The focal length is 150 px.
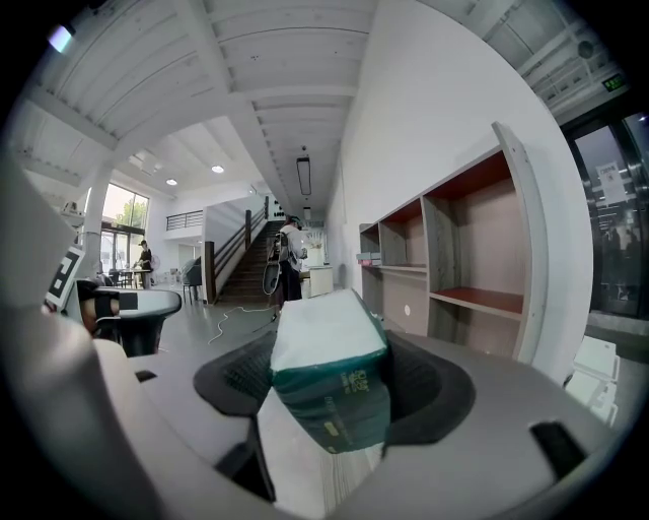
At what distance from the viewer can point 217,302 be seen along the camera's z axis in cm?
279.8

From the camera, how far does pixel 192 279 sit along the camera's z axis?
2.536m

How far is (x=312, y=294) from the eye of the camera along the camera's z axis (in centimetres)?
190.3

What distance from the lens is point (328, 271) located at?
1.918 meters

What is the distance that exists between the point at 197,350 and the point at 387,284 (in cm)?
181.6

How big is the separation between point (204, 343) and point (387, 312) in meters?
1.823

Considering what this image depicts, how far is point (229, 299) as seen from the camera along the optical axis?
115.05 inches

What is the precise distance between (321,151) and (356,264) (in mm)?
1989

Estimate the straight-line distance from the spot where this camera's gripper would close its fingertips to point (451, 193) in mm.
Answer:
470

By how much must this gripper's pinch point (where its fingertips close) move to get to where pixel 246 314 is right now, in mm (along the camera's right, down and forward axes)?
(-1317, 864, 2156)

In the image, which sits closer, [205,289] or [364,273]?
[364,273]

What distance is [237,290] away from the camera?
3.142 meters

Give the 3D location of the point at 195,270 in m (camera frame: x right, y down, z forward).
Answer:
(-2.725, 0.253, 2.573)

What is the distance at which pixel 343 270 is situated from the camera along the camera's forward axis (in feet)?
7.734

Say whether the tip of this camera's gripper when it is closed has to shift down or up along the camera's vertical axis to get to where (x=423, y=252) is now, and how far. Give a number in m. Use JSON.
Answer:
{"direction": "up", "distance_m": 0.077}

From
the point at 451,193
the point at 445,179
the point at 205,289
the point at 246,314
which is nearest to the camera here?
the point at 445,179

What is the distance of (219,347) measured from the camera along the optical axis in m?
1.233

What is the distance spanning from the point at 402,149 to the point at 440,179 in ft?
1.069

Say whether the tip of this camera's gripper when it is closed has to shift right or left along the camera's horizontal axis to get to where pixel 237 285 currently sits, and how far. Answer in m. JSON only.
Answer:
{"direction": "left", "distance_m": 2.111}

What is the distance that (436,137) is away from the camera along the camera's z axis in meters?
0.389

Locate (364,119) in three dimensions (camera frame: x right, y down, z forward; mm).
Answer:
(309, -1170, 1011)

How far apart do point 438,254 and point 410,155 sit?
0.495 metres

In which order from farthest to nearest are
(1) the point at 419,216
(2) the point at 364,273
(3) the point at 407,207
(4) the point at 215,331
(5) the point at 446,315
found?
(4) the point at 215,331
(2) the point at 364,273
(1) the point at 419,216
(3) the point at 407,207
(5) the point at 446,315

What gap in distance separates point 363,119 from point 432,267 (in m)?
1.387

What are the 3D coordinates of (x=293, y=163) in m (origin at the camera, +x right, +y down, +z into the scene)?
(-0.625, -1.741, 2.505)

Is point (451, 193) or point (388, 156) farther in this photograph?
point (388, 156)
